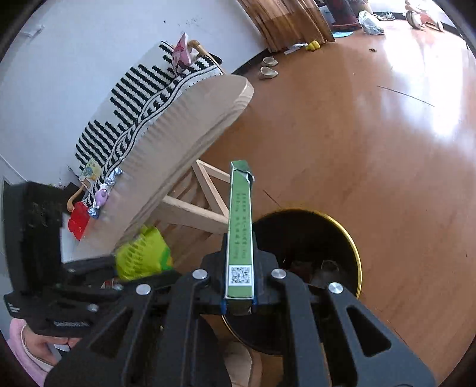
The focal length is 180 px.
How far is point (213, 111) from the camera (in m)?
0.243
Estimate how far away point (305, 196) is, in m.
0.639
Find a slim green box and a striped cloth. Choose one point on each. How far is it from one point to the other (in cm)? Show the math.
Slim green box: at (239, 226), depth ~ 10.8 cm
Striped cloth: at (143, 98), depth ~ 130.8 cm
Offset across the image ~ 123.8 cm
Depth offset = 130.8 - 10.8 = 120.0 cm
Total distance = sqrt(offset across the image**2 + depth offset**2) = sqrt(123.8**2 + 120.0**2) = 172.4 cm
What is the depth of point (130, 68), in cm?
118.1
